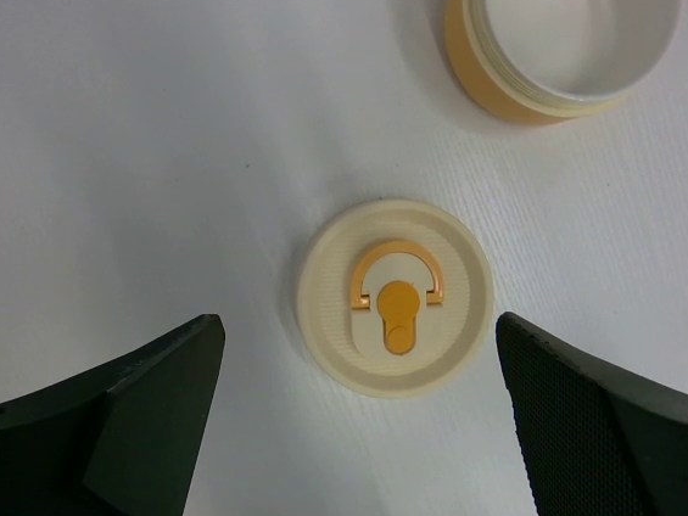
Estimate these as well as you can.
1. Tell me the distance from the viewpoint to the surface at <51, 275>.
Looks like 25.8 centimeters.
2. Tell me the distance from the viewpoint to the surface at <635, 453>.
Looks like 7.2 centimeters.
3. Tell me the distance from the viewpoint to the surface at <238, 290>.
Looks like 27.2 centimeters.
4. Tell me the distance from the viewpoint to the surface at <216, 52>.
Looks like 26.1 centimeters.
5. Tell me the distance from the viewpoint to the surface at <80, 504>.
Looks like 7.6 centimeters.
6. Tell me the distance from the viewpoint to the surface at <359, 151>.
Looks like 27.6 centimeters.
